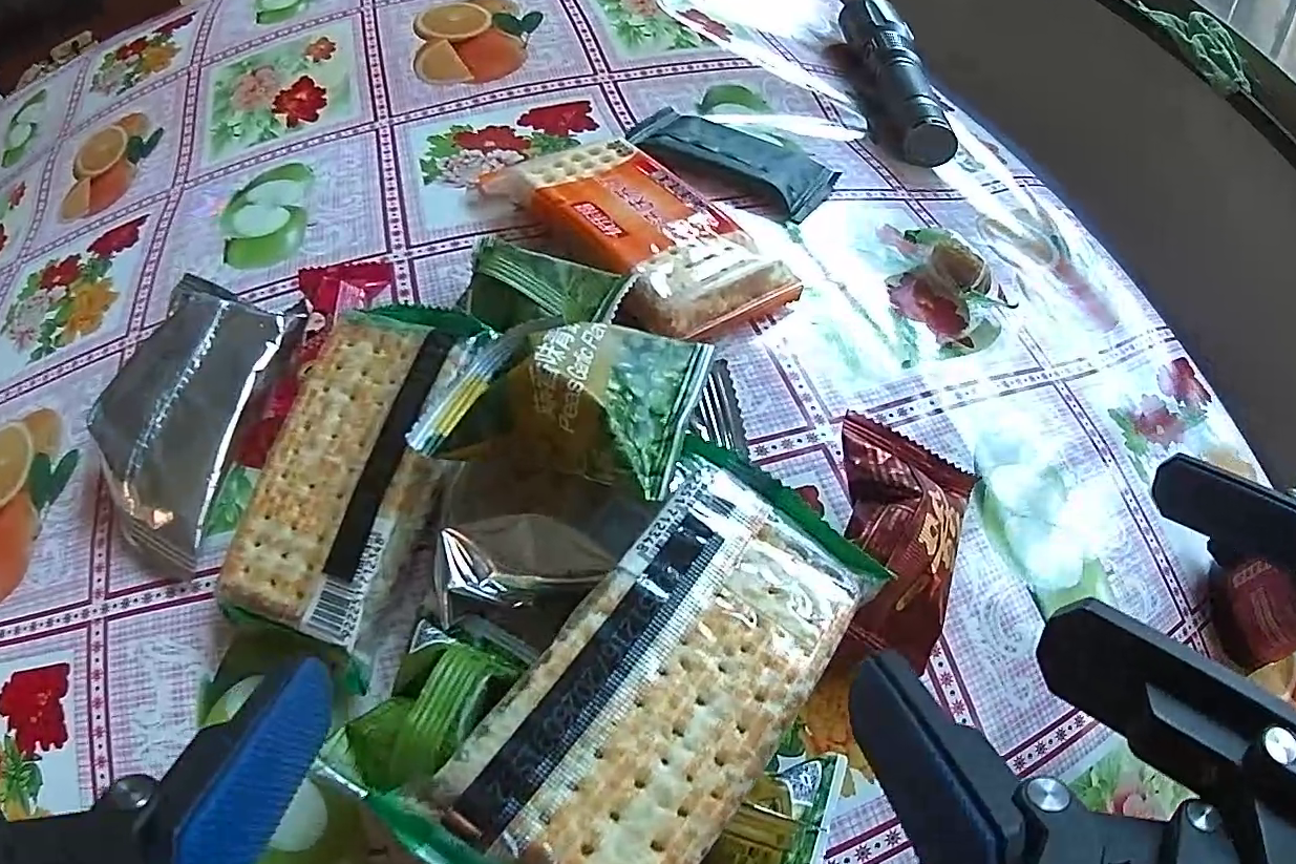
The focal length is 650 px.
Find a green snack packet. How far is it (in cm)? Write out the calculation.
Location: (598, 400)
Endpoints: (456, 376), (689, 424)
Apparent size = √((689 - 456)² + (424 - 376)²) = 238 px
Physical size ≈ 5.5 cm
Depth = focal length × physical size / apparent size = 650 × 5.5 / 238 = 15.0 cm
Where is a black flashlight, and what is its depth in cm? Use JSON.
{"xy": [885, 45], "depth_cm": 29.9}
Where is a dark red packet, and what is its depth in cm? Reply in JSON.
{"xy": [908, 494], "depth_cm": 15.1}
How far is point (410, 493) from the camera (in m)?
0.157
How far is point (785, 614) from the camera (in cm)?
12.2
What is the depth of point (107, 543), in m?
0.170
